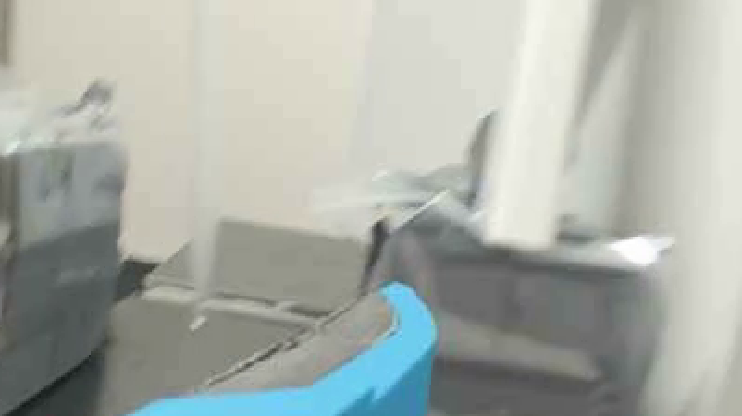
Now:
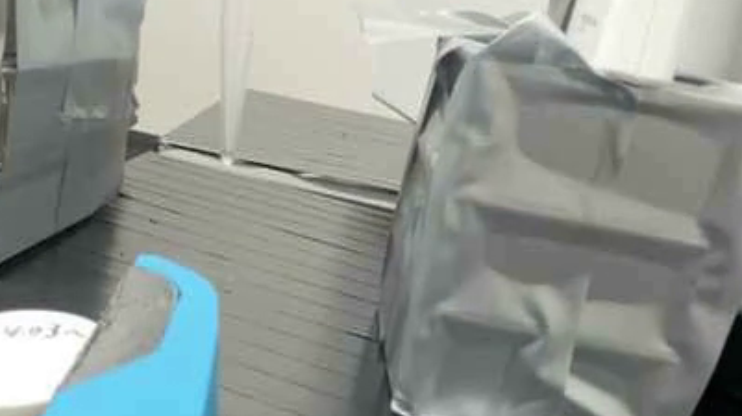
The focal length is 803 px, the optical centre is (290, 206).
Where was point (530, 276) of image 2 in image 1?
[457, 410]
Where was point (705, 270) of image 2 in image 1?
[600, 399]
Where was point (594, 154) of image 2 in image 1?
[499, 305]
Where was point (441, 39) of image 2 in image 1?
[376, 205]
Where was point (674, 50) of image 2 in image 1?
[555, 218]
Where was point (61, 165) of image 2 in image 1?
[56, 322]
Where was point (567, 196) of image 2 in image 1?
[480, 342]
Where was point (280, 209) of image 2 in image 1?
[254, 343]
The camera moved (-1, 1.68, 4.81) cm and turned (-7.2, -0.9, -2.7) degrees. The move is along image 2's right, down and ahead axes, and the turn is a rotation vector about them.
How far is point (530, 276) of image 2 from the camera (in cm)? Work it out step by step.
In image 1: (457, 410)
Lens distortion: small
With the camera's turn undone = (457, 410) rotated by (7.2, 0.9, 2.7) degrees = (459, 314)
Parallax in x = 459 - 530 = -71 px
Pixels from centre = 459 - 290 = 169 px
Depth = (focal length × move right - pixels from centre × move ahead) / parallax = (803 × (-1) - 169 × 4.81) / (-71) = (-803 - 812.89) / (-71) = -1615.89 / (-71) = 22.8 cm
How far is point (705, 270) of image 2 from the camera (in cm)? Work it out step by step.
In image 1: (600, 399)
Lens distortion: small
With the camera's turn undone = (600, 399) rotated by (7.2, 0.9, 2.7) degrees = (600, 310)
Parallax in x = 600 - 705 = -105 px
Pixels from centre = 600 - 290 = 310 px
Depth = (focal length × move right - pixels from centre × move ahead) / parallax = (803 × (-1) - 310 × 4.81) / (-105) = (-803 - 1491.1) / (-105) = -2294.1 / (-105) = 21.8 cm
